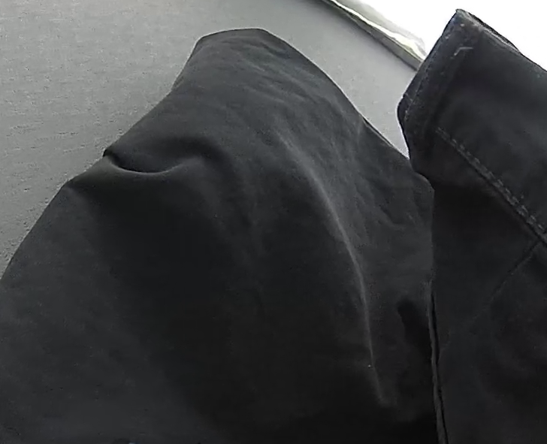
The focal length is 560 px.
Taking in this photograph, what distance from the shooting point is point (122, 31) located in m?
0.324

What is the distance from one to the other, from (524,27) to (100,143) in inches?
14.08

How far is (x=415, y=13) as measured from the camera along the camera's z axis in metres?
0.444

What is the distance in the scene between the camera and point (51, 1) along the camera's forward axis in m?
0.309

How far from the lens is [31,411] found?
154mm

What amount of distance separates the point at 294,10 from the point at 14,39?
21.9 centimetres

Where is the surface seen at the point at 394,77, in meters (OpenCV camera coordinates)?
(0.101, -0.120, 0.446)

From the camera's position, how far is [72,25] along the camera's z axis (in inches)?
12.09

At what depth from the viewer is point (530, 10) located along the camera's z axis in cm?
40.6

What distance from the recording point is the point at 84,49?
30.3 centimetres

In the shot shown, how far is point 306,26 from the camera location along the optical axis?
0.416 m

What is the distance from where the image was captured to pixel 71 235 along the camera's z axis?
0.188m

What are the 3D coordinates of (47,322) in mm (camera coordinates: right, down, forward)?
(-72, 31, 168)

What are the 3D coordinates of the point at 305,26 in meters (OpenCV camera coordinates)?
(0.029, -0.150, 0.416)
